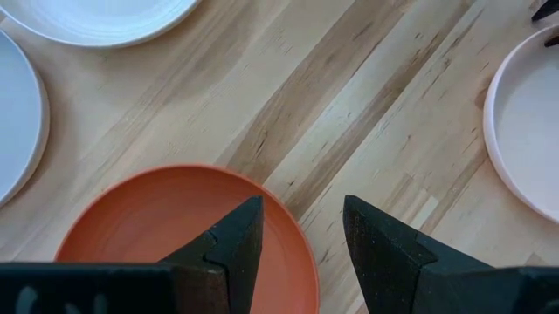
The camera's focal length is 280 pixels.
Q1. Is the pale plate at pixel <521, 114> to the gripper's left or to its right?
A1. right

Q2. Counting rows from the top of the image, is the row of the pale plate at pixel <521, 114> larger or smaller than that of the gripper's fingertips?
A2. smaller

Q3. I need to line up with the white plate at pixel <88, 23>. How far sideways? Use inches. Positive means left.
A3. +7

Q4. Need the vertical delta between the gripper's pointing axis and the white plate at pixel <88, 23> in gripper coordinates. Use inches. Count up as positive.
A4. +3

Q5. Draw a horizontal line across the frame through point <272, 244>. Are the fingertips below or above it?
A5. above

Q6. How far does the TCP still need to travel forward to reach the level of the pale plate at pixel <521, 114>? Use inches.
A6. 7

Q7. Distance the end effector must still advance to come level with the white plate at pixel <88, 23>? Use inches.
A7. 7

